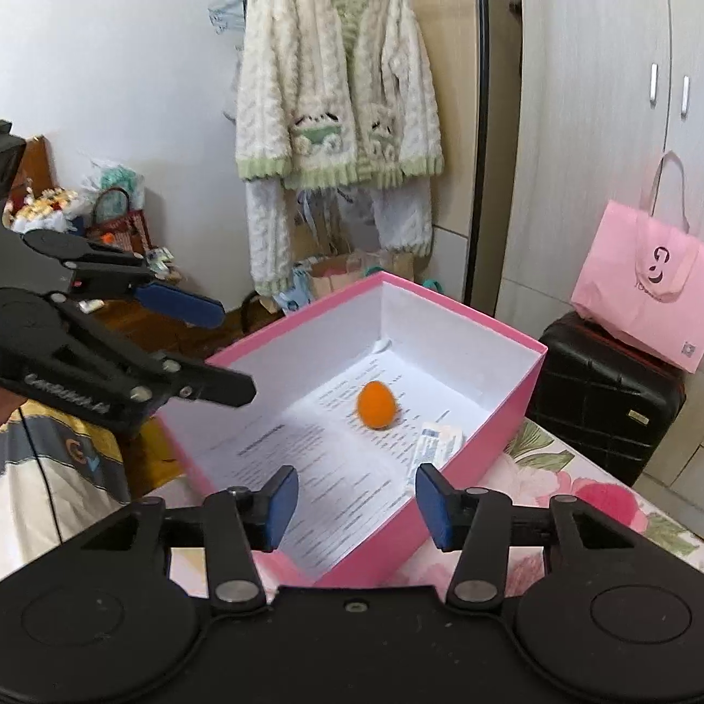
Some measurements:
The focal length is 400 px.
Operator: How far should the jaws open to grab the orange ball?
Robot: About 0.04 m.
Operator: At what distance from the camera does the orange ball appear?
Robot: About 0.39 m.
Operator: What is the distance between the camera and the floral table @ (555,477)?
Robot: About 0.36 m.
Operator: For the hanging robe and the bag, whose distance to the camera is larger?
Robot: The hanging robe.
